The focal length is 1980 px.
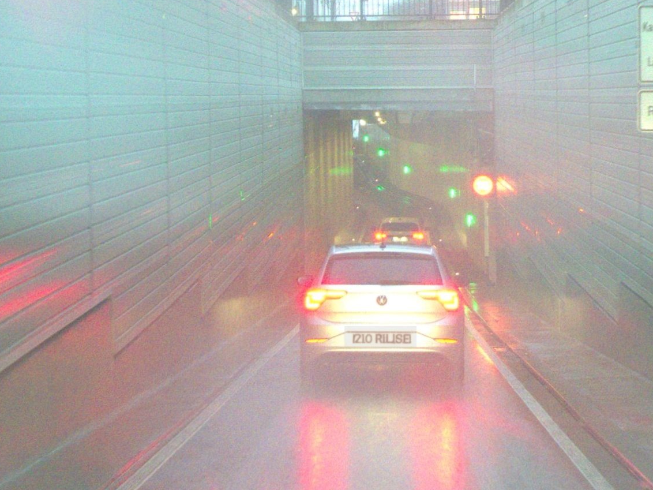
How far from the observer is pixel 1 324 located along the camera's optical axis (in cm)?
1137

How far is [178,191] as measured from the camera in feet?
64.7

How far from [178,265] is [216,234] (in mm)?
3970

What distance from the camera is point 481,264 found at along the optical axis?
1513 cm

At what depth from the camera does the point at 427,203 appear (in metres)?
15.1

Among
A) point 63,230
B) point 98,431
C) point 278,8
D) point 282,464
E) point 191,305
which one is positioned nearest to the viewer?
point 63,230

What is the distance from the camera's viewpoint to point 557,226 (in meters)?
15.1

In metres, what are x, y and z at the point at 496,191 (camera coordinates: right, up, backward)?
(1.31, 0.41, -15.14)

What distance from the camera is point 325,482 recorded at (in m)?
19.1

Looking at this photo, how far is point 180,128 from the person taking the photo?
2013cm

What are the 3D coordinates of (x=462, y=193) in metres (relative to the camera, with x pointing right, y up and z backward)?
(1.04, 0.39, -15.09)

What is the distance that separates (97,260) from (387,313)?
200 inches

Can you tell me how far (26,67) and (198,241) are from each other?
9.62 meters

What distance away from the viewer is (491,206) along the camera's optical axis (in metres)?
15.1

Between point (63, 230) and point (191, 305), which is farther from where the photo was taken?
point (191, 305)

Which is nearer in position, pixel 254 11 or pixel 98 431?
pixel 98 431

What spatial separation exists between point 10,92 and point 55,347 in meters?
2.07

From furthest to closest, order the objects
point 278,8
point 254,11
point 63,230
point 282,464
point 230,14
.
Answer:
point 278,8
point 254,11
point 230,14
point 282,464
point 63,230

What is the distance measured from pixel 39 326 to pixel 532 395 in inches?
166

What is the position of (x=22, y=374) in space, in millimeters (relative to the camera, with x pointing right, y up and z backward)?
(-1834, -773, -12006)

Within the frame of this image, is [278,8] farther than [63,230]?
Yes

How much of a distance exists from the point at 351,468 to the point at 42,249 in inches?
279

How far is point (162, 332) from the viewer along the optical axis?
18680 millimetres
